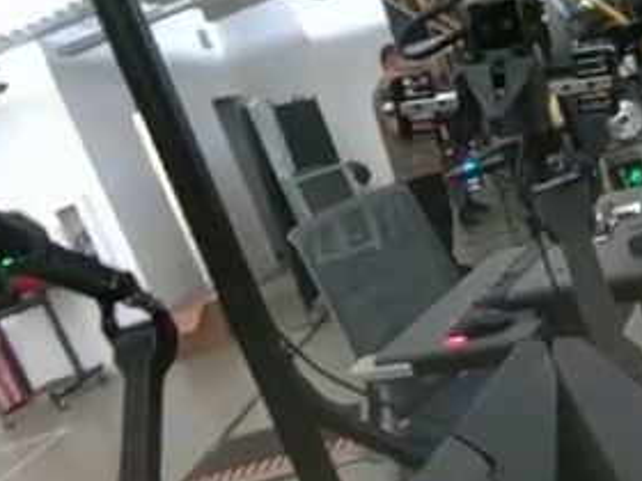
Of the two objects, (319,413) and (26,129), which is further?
(26,129)

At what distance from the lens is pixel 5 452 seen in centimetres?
518.4

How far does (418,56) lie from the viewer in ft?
2.06

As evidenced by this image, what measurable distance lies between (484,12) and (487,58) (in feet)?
0.12

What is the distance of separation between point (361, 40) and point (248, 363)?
4.76 meters

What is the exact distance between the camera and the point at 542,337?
1205mm

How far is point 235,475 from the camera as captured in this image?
3.55 m

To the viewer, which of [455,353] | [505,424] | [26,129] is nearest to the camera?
[505,424]

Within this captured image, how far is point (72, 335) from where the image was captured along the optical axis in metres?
6.05

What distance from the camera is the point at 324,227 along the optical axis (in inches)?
80.63

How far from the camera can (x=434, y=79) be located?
60.1cm

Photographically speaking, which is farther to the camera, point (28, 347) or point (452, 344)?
point (28, 347)

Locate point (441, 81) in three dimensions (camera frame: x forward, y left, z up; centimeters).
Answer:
(60.6, -10.0, 13.1)

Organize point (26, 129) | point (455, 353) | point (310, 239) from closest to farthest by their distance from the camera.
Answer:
point (455, 353) < point (310, 239) < point (26, 129)

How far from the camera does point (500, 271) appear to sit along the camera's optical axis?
1.53 meters

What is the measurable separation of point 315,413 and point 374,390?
1012 millimetres

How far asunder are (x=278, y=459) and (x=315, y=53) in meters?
3.03

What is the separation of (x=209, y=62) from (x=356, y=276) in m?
3.91

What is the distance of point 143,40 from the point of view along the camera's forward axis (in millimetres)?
781

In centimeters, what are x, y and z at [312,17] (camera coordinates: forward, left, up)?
(538.9, 3.2, 158.4)

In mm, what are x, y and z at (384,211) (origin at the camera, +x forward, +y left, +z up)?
(2196, -192, 84)

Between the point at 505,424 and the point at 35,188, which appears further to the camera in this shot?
the point at 35,188

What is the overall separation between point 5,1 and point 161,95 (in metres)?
4.84
